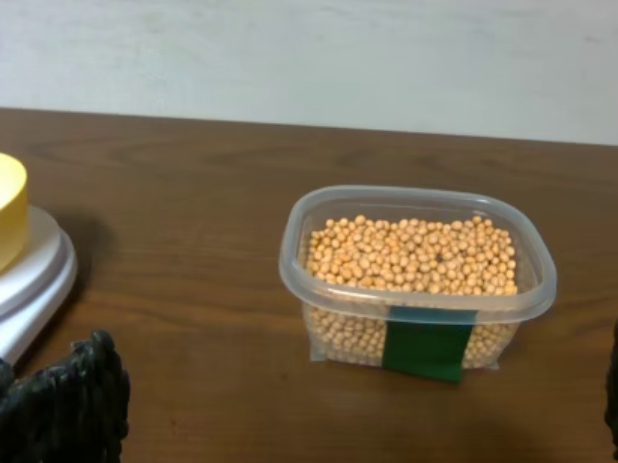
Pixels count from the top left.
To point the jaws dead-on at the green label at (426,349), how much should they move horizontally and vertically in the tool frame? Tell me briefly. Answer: It's 0.040 meters to the right and 0.122 meters down.
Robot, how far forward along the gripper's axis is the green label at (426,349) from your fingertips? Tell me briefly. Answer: It's 0.150 meters.
